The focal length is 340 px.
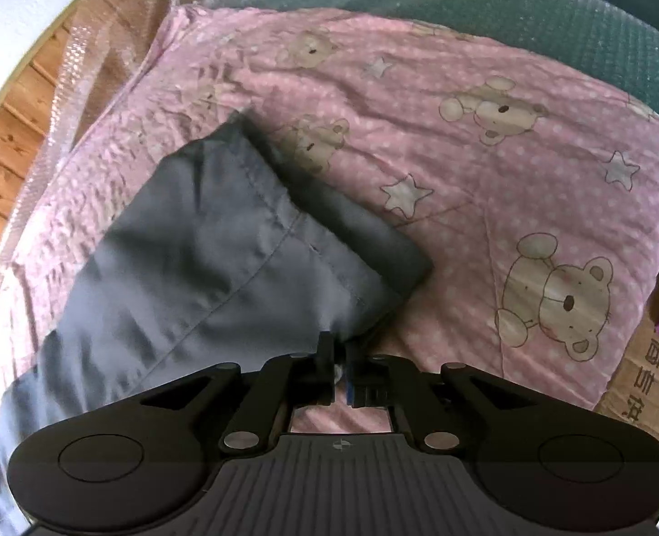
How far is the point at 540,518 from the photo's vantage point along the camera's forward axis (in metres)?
0.03

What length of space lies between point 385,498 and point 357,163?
19.0cm

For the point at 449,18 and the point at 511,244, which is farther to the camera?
the point at 449,18

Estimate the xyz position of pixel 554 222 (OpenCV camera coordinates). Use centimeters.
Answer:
(11.3, -2.5, 14.3)

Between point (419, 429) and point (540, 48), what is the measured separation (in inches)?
11.24

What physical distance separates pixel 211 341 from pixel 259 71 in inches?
10.43

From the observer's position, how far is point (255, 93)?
0.916ft

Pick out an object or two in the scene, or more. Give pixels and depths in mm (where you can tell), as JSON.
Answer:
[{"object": "trousers", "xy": [211, 251], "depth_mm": 199}, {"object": "cardboard box", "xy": [643, 379]}]

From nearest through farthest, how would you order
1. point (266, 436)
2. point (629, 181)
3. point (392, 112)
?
point (266, 436) < point (629, 181) < point (392, 112)

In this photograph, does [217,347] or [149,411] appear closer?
[149,411]

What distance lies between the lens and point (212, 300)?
18.6 cm

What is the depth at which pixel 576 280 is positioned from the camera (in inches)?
5.10

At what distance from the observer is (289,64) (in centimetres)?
27.8

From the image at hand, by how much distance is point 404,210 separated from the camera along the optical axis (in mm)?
181

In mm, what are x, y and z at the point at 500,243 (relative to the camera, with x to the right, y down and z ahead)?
(85, -13, 154)

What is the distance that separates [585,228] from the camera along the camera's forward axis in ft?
0.44

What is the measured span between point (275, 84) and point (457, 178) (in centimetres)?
19.4

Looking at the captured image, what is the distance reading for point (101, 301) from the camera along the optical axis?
216 mm
